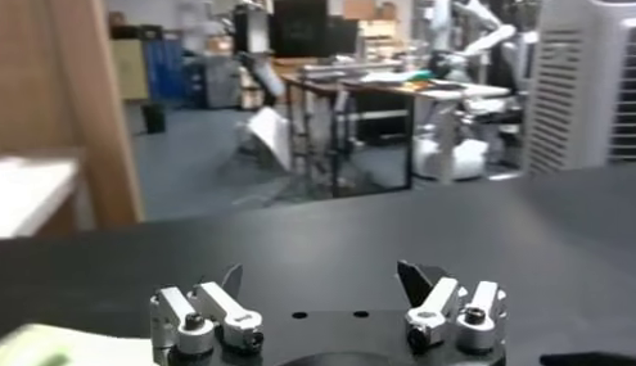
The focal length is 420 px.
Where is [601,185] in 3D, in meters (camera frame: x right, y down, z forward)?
(0.475, 0.004, 0.715)

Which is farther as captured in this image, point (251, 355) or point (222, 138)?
point (222, 138)

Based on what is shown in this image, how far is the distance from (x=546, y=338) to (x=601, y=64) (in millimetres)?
1114

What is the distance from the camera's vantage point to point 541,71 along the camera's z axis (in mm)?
1494

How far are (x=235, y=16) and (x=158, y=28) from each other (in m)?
4.324

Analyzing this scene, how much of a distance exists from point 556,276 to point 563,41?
45.61 inches

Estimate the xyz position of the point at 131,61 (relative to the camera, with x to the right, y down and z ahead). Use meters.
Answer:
(-2.978, -1.946, 6.586)

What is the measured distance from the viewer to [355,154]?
146.60 inches

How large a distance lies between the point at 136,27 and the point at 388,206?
23.091ft

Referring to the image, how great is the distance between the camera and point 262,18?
300.1 centimetres

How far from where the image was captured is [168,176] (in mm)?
3356

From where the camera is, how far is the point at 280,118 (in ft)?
11.836

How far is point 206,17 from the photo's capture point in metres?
6.882

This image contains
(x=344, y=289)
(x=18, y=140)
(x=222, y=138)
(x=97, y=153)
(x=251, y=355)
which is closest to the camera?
(x=251, y=355)

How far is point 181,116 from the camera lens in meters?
5.671

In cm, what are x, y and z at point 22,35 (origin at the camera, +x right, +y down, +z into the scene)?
(-86.1, -42.9, 118.3)

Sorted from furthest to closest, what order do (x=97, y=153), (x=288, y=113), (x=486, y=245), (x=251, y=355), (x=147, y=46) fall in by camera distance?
(x=147, y=46) > (x=288, y=113) > (x=97, y=153) > (x=486, y=245) > (x=251, y=355)

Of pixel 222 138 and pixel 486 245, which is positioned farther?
pixel 222 138

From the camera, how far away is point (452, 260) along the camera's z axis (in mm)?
508

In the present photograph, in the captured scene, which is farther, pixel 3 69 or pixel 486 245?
pixel 3 69

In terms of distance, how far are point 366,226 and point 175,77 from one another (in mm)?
6993

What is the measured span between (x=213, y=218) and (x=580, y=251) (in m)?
0.488

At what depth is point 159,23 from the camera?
6712 mm
